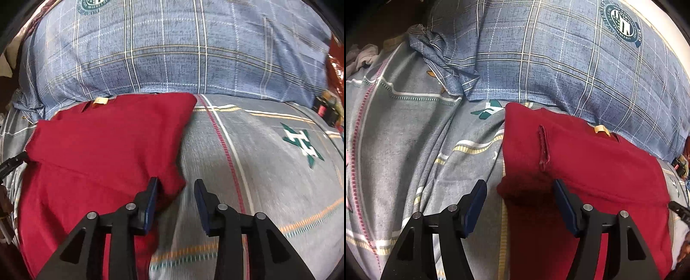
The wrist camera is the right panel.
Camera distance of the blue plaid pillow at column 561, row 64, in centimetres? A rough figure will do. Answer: Around 24 cm.
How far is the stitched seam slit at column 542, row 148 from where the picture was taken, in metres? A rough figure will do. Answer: Around 0.15 m.
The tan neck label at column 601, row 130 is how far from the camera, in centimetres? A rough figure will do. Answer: Around 27 cm.
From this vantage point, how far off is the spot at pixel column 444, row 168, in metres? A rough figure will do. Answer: Around 0.14 m.
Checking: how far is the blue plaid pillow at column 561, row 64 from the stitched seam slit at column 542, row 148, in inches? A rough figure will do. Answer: Around 8 in.
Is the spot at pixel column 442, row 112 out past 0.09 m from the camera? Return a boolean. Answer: True
